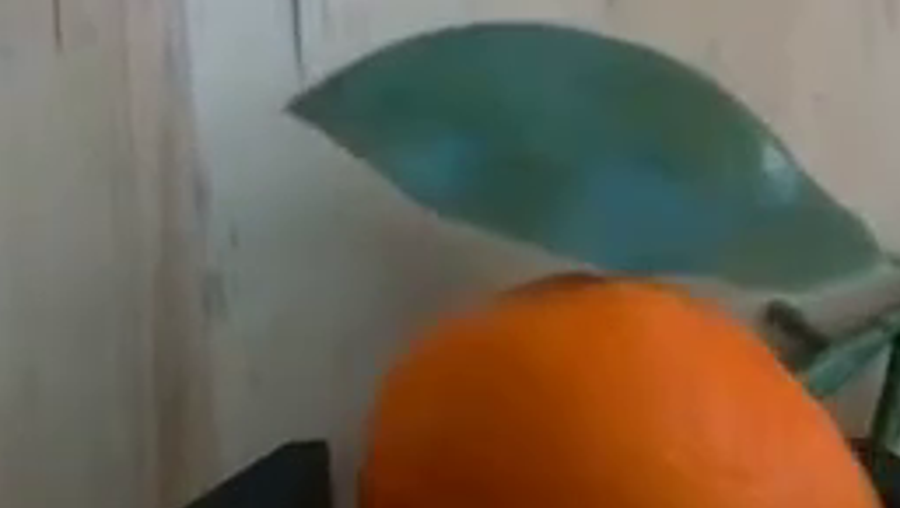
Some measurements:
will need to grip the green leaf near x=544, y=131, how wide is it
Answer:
19 millimetres
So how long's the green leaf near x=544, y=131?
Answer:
50 millimetres
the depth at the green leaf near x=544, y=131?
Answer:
94 millimetres
